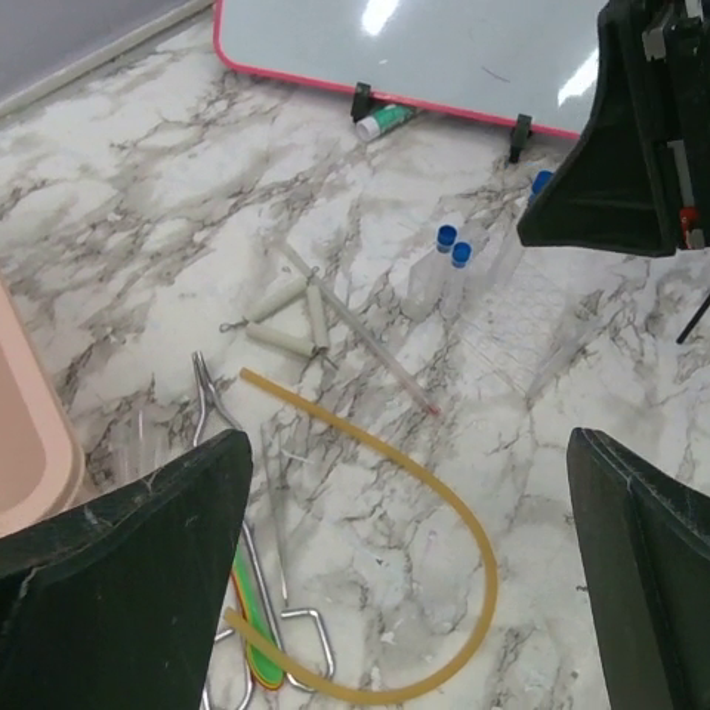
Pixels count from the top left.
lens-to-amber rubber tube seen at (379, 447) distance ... 45.1 cm
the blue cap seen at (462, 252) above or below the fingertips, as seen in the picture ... above
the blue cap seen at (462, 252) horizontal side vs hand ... right
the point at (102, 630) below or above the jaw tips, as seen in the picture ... below
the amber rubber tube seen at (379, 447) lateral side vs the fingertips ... left
